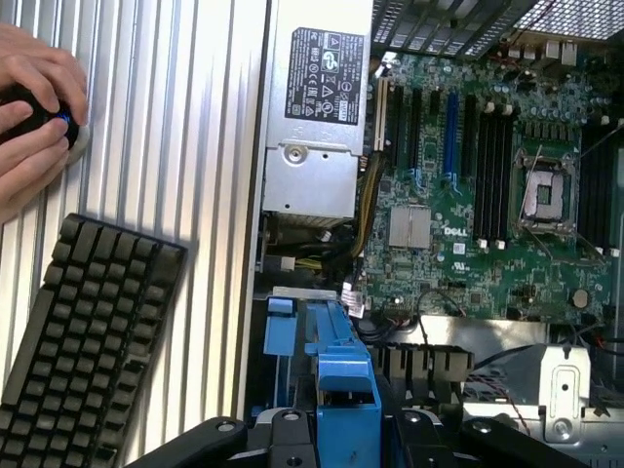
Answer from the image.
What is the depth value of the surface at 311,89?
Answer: 10.2 in
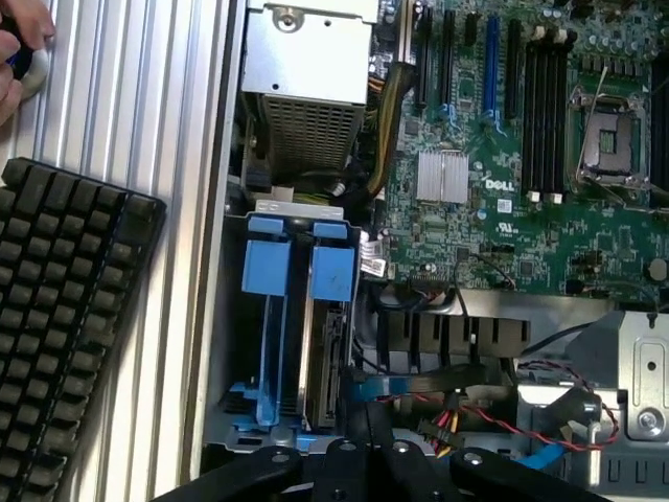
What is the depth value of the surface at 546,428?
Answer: 9.8 in
